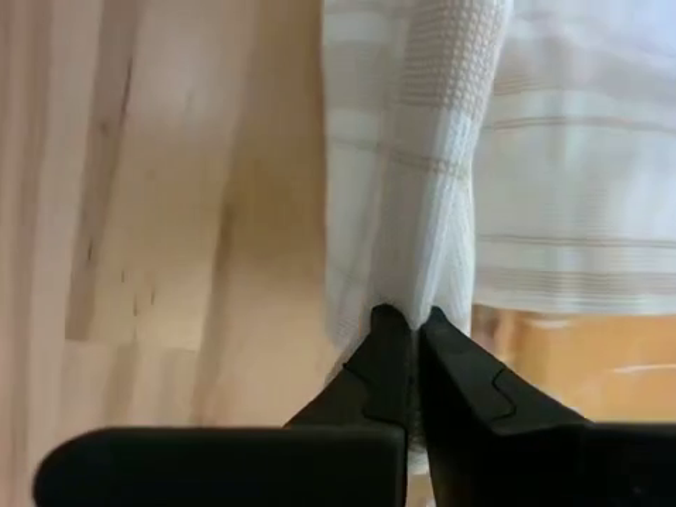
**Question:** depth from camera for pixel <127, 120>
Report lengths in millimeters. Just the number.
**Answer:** 159

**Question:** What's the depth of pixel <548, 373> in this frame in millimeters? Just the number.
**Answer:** 215

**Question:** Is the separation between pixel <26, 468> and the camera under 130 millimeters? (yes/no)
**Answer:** No.

